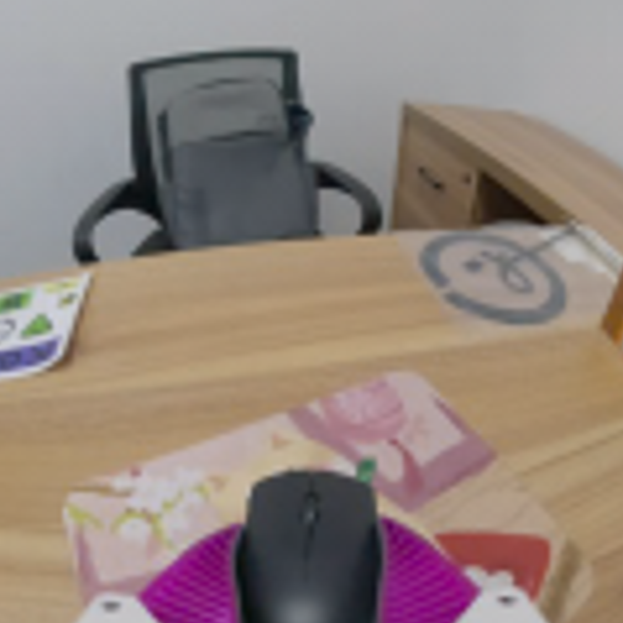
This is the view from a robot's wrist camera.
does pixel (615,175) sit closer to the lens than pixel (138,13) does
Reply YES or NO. YES
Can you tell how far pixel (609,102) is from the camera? approx. 0.941m
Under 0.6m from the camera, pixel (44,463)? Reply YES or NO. YES
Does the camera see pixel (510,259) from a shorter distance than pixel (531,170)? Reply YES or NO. YES
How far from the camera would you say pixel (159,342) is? approx. 0.346m
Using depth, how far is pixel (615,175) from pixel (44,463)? approx. 1.144m
